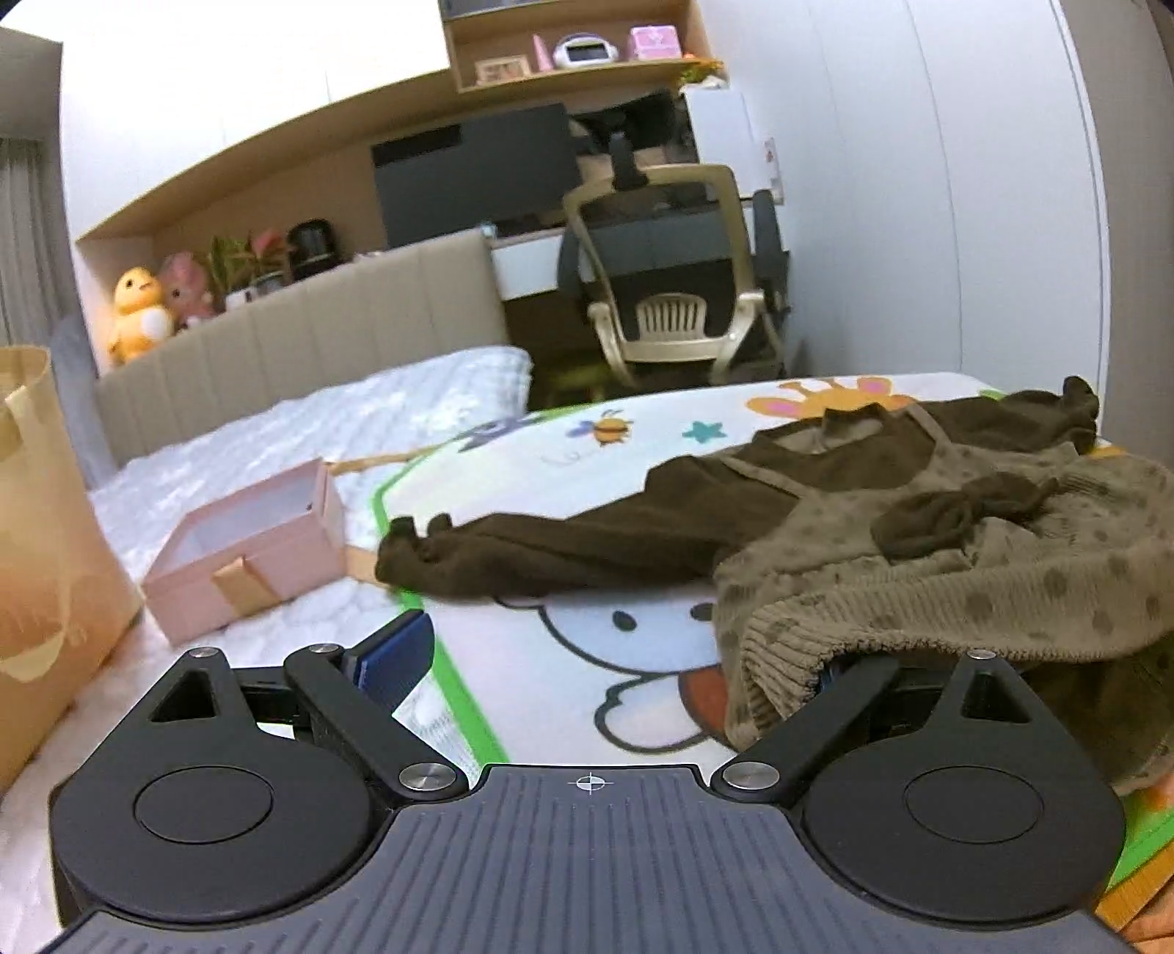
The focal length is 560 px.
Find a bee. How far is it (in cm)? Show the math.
Position in the image: (609, 428)
Opposite edges: (567, 435), (631, 423)
Span in the image = √((631 - 567)² + (435 - 423)²) = 65 px
True span ≈ 7.0 cm
Depth = focal length · true span / span in the image = 560 · 7.0 / 65 = 60.3 cm
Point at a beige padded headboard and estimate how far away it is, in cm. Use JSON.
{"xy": [425, 299], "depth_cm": 139.2}
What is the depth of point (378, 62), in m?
1.16
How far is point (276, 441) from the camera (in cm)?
100.6
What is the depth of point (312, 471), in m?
0.56
